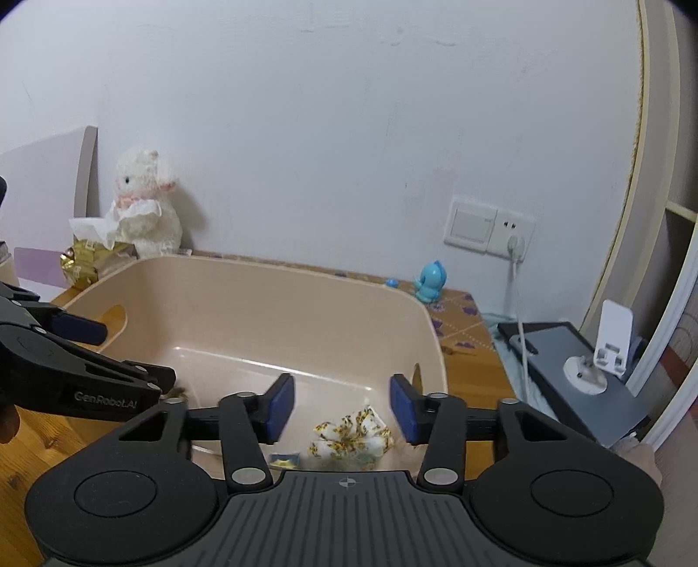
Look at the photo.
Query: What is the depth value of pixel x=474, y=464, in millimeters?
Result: Approx. 251 mm
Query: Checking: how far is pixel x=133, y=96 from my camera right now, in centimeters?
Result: Approx. 46.0 cm
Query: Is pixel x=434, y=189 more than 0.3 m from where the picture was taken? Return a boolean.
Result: True
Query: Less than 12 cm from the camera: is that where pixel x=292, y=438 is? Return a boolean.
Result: False
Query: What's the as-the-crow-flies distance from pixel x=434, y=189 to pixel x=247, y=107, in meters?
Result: Approx. 0.368 m
